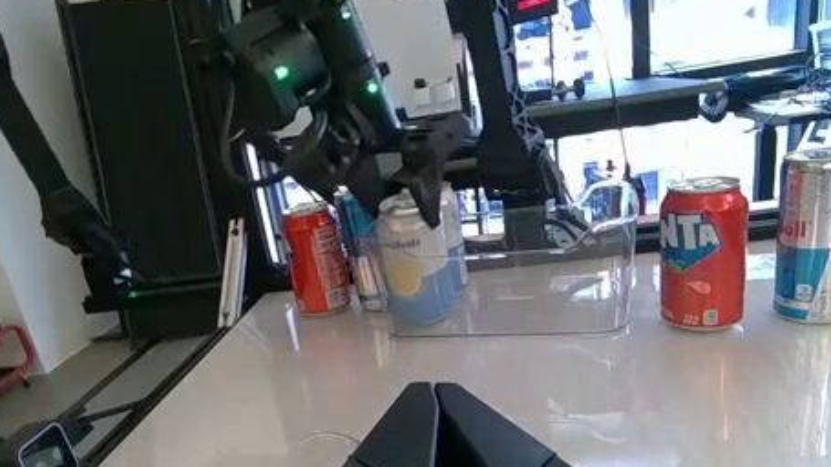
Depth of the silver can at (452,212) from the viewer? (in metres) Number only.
0.575
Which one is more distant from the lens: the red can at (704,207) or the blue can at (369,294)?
blue can
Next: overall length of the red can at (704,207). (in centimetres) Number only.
12.5
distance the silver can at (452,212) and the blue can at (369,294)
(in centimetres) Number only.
15.6
